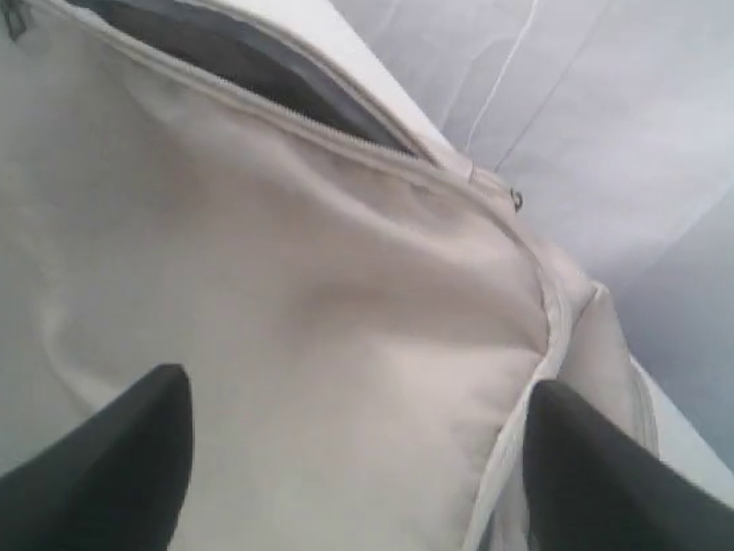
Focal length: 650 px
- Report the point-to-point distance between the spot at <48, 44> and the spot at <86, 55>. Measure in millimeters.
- 19 mm
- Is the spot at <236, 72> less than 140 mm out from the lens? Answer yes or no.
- no
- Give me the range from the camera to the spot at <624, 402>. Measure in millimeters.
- 286 mm
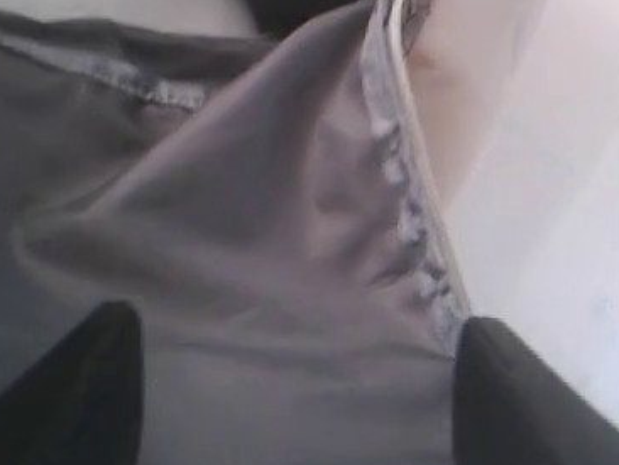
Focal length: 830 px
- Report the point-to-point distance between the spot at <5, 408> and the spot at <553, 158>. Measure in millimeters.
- 461 mm
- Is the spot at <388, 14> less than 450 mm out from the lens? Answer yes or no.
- yes
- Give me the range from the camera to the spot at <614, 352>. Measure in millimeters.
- 491 mm
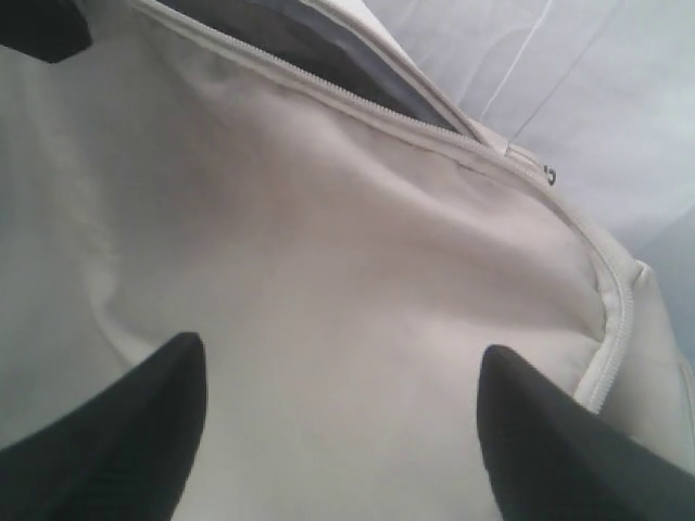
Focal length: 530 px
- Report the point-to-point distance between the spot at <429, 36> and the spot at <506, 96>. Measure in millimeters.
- 135 mm
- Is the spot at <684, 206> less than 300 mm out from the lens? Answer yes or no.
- no
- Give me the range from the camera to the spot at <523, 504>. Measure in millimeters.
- 96 mm
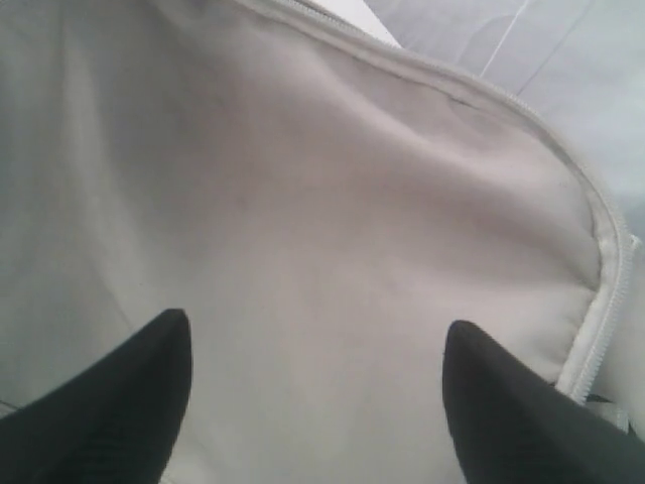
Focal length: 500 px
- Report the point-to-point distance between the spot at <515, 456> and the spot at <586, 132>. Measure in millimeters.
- 507 mm
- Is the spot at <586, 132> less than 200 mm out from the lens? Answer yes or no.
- no
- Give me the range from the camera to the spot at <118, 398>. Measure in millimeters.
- 80 mm
